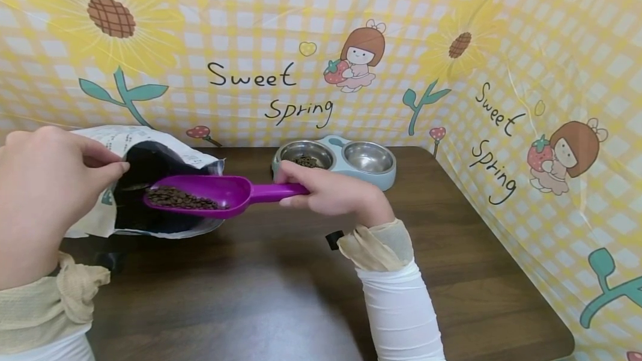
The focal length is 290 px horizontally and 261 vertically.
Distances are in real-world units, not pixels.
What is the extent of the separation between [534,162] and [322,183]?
16.37 inches

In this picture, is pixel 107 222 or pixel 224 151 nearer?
pixel 107 222

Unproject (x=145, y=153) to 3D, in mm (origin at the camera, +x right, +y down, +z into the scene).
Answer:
(-321, -55, 539)

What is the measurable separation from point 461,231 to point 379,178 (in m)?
0.223

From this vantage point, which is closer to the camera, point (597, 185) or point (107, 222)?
point (107, 222)

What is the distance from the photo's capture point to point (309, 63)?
55.7cm

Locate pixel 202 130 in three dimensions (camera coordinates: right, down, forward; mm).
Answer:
(-259, -121, 644)

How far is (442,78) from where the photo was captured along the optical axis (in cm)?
68.3

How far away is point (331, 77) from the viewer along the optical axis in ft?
1.987

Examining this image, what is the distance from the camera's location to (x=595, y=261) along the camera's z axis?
0.439 meters

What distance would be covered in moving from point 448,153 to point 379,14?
0.424 metres

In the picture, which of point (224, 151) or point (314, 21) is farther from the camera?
point (224, 151)

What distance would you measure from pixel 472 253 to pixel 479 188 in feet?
0.568

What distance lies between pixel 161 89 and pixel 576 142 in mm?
679

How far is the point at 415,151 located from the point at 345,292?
1.722 feet

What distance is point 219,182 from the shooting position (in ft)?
1.437

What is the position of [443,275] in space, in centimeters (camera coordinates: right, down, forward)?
(23.0, 19.8, 54.4)

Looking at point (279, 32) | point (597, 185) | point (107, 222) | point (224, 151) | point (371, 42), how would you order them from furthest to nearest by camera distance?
point (224, 151) → point (371, 42) → point (279, 32) → point (597, 185) → point (107, 222)

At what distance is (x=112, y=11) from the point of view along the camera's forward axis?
415mm

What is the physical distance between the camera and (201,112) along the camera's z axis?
1.940 ft

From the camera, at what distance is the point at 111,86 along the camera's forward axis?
0.500 meters

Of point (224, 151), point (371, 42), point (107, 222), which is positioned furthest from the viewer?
point (224, 151)

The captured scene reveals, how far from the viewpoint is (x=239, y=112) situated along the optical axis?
0.610m
